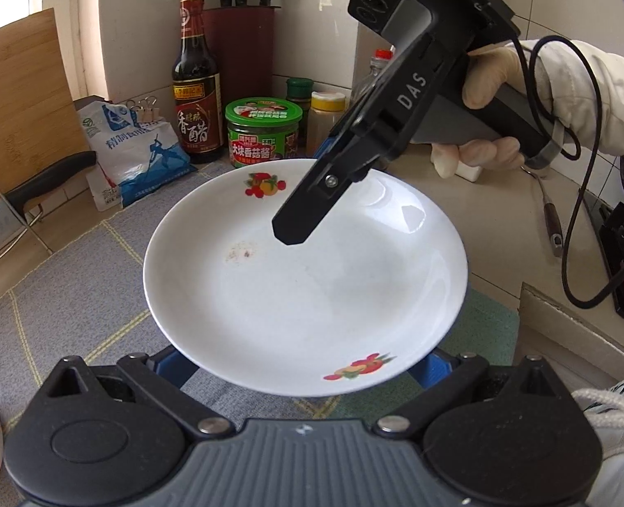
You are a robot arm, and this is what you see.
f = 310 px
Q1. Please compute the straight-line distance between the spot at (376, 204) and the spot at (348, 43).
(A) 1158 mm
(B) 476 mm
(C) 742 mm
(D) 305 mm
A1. (D) 305 mm

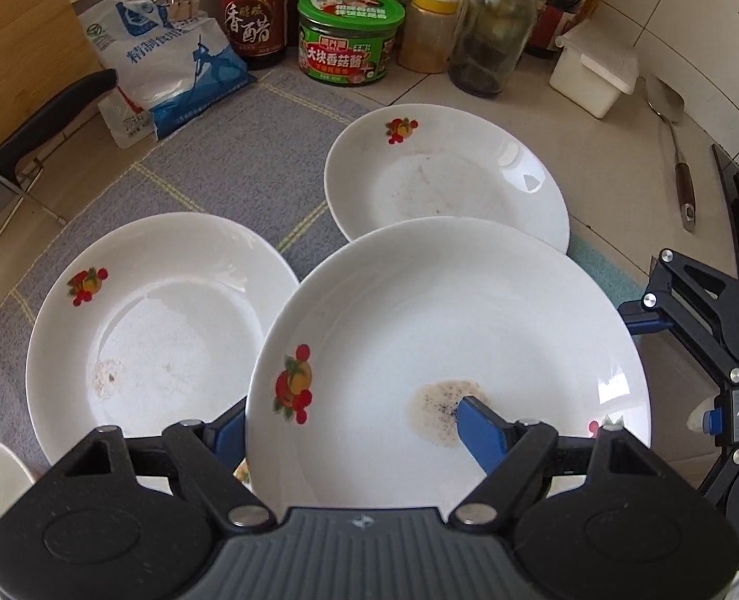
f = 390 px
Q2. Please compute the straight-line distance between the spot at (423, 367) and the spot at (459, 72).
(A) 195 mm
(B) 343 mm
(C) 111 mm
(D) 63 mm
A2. (B) 343 mm

